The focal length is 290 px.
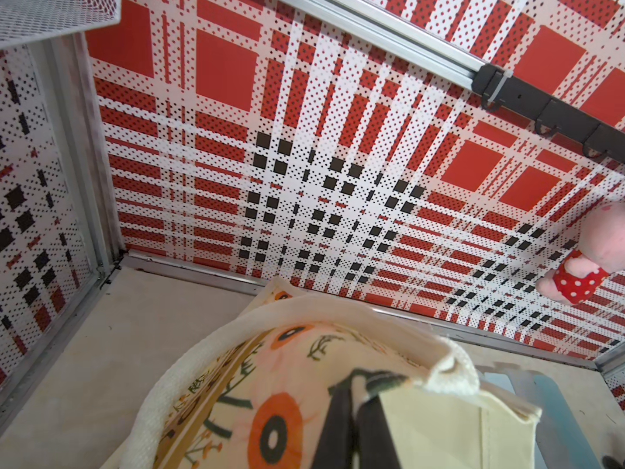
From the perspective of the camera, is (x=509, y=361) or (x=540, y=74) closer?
(x=540, y=74)

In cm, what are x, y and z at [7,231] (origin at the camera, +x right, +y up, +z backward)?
(-34.2, 0.3, -38.8)

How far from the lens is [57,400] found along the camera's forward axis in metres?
0.40

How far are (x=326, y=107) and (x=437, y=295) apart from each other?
0.47m

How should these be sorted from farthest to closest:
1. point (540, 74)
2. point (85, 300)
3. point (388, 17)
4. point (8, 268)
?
1. point (85, 300)
2. point (8, 268)
3. point (540, 74)
4. point (388, 17)

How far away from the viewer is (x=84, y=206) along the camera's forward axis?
0.48 meters

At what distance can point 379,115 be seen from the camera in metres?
0.39

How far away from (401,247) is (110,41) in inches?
19.63

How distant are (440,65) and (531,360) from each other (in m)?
0.67

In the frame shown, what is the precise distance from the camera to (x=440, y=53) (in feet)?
1.03

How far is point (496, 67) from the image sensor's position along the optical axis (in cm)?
30.4

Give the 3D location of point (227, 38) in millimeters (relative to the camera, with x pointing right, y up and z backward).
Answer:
(-93, 209, -354)

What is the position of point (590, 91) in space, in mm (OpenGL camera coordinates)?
(362, 174, -336)

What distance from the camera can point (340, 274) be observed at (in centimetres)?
62.2

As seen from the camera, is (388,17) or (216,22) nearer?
(388,17)

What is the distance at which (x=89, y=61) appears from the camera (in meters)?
0.39

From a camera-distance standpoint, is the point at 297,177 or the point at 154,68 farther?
the point at 297,177

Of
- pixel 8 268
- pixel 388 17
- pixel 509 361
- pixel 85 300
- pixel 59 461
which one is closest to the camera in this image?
pixel 388 17

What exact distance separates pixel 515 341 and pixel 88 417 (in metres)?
0.85

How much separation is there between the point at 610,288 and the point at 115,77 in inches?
37.82

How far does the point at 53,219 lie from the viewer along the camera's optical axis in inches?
17.87

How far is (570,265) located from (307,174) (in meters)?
0.44

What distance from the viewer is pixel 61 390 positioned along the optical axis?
1.347 feet
